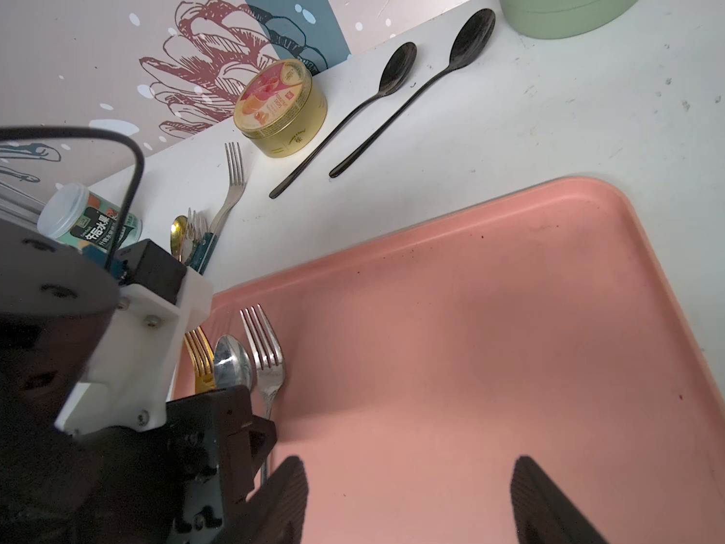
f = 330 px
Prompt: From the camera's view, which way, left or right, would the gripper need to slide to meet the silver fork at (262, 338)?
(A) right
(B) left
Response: B

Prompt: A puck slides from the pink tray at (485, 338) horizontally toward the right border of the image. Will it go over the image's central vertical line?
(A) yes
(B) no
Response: B

